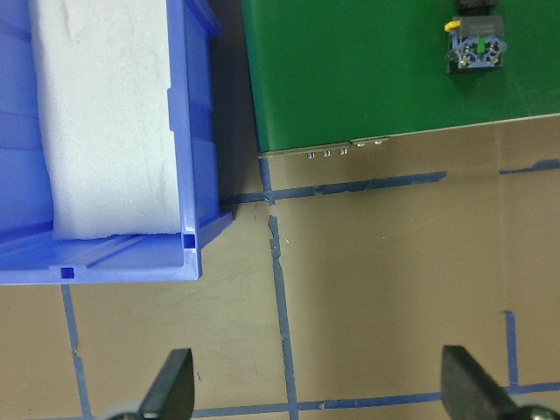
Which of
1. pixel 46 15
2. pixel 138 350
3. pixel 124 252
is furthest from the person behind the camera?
pixel 138 350

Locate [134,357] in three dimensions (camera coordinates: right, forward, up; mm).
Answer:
(-168, 460, -166)

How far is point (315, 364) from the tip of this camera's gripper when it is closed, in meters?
0.310

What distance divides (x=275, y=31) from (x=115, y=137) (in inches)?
7.32

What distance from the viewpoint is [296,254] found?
1.430ft

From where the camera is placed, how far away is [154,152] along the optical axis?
39.9 centimetres

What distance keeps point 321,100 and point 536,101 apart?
7.02 inches

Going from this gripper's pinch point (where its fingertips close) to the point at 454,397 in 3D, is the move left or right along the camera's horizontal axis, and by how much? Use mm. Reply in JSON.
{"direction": "right", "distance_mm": 44}

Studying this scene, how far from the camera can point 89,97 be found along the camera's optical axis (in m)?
0.397

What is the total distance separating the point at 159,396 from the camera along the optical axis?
114 mm

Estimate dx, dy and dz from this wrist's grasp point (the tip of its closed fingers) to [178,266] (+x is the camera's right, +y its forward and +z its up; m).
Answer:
(-0.090, 0.141, 0.017)

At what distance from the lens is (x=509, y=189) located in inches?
16.36

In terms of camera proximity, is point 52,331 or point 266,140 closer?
point 266,140

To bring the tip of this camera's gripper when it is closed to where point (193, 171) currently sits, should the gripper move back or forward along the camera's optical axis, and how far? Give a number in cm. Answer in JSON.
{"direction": "forward", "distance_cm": 13.5}

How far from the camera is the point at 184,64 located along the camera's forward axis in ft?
0.932

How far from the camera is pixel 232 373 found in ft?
1.495

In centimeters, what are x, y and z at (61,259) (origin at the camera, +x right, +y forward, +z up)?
(-18.1, 33.2, -3.9)

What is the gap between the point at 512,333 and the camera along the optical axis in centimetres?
43.2

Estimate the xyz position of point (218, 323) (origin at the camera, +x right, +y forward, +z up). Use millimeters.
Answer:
(-71, 450, -124)

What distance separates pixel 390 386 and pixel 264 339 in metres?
0.148

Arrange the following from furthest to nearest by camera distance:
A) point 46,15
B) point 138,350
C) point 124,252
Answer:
1. point 138,350
2. point 46,15
3. point 124,252

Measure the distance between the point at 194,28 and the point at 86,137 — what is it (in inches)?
6.12

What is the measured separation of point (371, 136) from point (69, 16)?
0.312 meters

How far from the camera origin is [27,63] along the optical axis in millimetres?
395

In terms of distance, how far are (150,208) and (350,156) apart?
0.690 ft

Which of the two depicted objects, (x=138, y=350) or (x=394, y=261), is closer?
(x=394, y=261)

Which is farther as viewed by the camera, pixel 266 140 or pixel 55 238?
pixel 55 238
